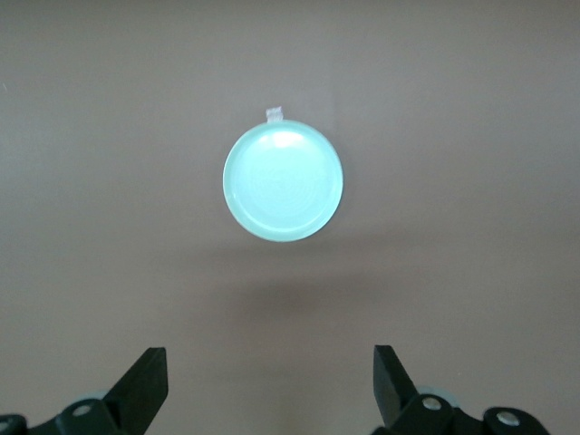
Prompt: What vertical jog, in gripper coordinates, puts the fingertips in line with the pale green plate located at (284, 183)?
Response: up 0.087 metres

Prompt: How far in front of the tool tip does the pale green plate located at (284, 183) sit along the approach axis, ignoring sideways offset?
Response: 0.396 metres

